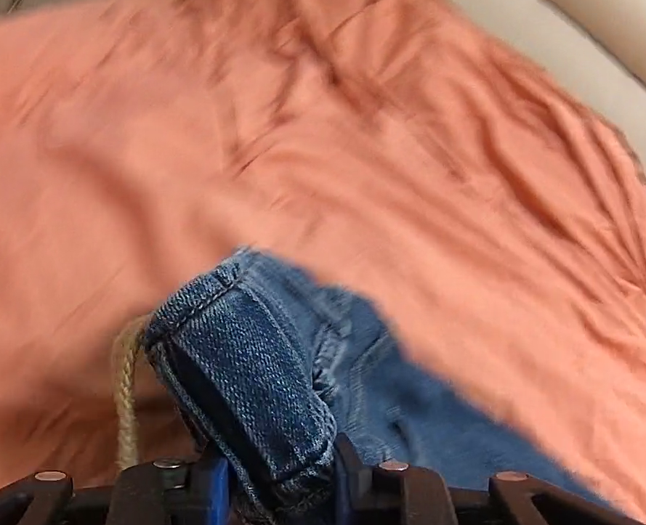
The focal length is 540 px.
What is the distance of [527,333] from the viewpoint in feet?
1.648

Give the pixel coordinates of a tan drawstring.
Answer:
[128, 387]

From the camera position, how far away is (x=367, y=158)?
0.595 metres

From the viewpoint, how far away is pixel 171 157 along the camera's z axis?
0.363 m

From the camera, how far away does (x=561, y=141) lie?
86.5cm

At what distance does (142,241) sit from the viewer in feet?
0.957

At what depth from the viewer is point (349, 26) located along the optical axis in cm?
80.4

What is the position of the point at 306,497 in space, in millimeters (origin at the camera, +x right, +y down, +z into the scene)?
(-3, 58, 125)

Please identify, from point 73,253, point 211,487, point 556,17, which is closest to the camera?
point 211,487

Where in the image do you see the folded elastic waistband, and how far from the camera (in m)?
(240,365), 0.128 m

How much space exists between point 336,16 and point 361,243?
54.9cm

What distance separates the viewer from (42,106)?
0.348 m

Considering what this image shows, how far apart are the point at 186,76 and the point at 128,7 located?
0.228m

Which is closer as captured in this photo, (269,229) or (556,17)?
(269,229)

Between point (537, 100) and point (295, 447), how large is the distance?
900mm

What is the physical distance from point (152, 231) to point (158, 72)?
0.258m

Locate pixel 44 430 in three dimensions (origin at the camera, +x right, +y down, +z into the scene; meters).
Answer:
(-0.108, 0.064, 0.184)

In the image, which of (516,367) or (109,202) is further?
(516,367)

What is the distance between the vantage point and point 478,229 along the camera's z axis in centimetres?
63.0
